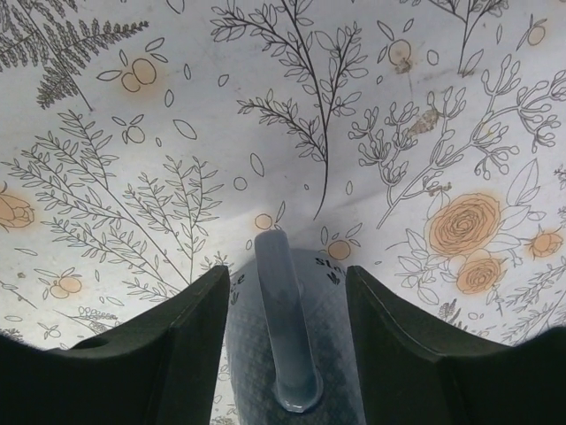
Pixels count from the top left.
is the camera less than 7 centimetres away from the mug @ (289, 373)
No
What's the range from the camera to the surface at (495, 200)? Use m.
~0.185 metres
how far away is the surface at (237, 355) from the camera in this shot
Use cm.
~15.5 centimetres
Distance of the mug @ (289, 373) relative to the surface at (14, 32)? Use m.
~0.144 metres
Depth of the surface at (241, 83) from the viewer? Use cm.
~14.2 centimetres
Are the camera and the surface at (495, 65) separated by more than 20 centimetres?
No
